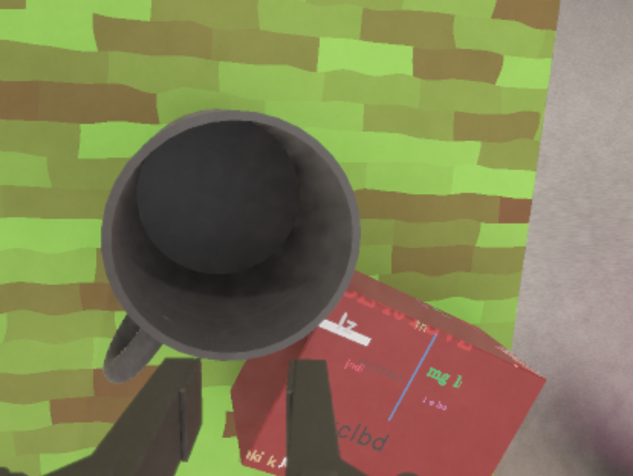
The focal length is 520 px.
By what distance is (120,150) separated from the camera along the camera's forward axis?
0.246 meters

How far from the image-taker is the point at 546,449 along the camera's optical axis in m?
1.594

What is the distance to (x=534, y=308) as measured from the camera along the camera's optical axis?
1.461 metres

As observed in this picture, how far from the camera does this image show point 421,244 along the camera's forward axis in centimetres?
29.5

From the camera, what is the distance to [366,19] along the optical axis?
0.846 feet

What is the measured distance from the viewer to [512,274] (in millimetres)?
314

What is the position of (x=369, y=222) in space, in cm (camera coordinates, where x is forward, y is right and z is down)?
(28.4, 2.9, -0.8)

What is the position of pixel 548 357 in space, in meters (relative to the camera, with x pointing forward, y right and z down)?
(1.513, 0.665, 0.341)

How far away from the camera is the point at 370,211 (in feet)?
0.928

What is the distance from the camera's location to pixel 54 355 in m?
0.261
